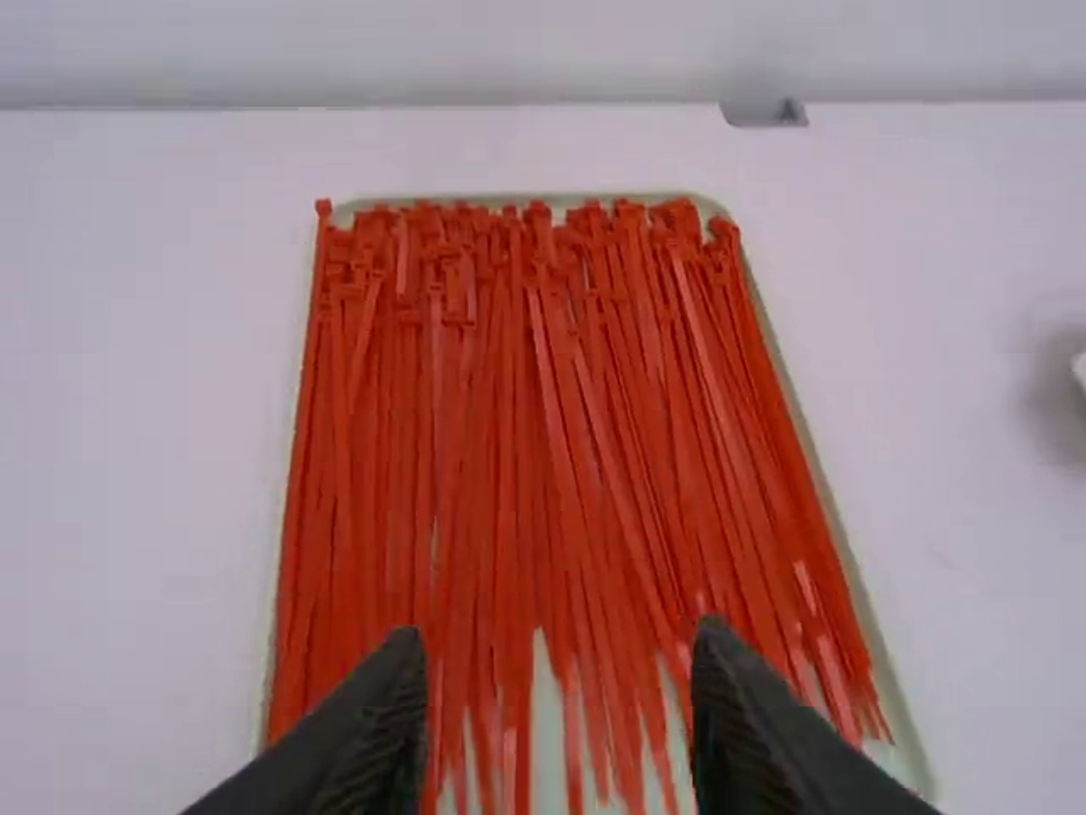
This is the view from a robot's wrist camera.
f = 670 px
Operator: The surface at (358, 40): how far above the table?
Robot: Its height is 36mm.
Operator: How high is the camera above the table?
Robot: The camera is at 293mm.
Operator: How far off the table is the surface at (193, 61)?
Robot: It's 22mm up.
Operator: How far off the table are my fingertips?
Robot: The drop is 195mm.
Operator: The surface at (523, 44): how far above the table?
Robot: Its height is 33mm.
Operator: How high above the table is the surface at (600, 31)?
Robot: Its height is 43mm.
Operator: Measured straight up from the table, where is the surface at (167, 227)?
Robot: It's 0mm up.
